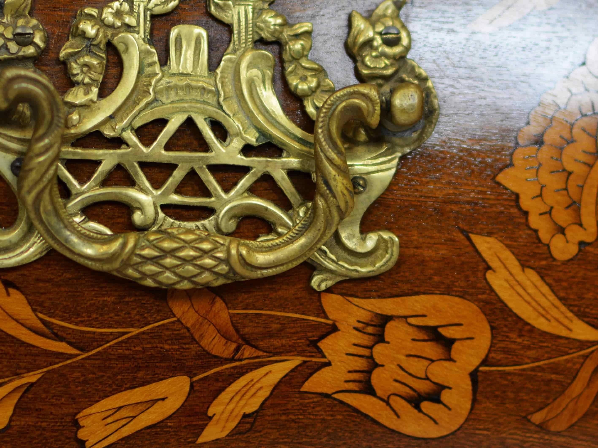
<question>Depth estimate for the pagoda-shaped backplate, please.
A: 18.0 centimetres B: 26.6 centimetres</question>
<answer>B</answer>
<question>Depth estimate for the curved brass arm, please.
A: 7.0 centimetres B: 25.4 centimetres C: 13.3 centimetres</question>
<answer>B</answer>
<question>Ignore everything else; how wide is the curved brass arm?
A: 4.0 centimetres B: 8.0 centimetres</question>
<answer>B</answer>
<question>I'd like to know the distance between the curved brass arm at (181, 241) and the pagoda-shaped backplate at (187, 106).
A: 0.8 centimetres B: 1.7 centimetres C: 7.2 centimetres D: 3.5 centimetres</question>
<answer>D</answer>
